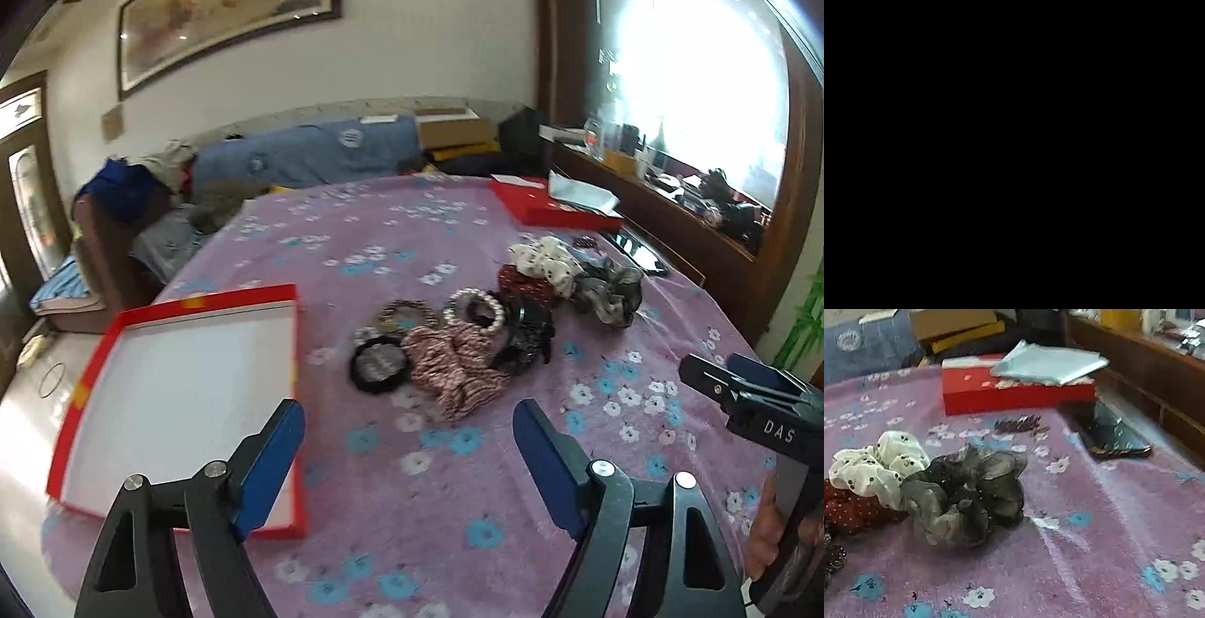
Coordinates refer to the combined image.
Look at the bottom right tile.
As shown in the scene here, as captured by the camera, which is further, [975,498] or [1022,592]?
[975,498]

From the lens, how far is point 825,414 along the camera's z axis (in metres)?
0.57

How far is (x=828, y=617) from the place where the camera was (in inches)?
7.65

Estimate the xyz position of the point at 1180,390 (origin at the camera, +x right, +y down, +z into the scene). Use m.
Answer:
(0.312, -0.145, 0.579)

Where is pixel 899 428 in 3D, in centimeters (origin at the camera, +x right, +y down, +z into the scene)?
(-16.3, -5.4, 47.9)

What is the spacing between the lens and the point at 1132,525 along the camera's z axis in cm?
28.5

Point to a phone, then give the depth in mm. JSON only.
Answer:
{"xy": [1113, 432], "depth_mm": 430}

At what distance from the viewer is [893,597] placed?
21.6 cm

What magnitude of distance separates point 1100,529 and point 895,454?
7.46 inches

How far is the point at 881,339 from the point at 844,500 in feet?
4.98

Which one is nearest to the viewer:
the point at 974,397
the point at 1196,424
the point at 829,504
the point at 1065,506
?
the point at 829,504

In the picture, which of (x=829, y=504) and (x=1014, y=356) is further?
(x=1014, y=356)

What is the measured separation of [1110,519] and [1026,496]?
0.08m

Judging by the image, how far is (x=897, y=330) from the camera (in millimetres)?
1551

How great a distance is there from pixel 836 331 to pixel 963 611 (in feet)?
5.86

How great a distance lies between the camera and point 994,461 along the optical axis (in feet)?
0.89

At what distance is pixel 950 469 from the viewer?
0.28 meters

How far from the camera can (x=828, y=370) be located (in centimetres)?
152.7
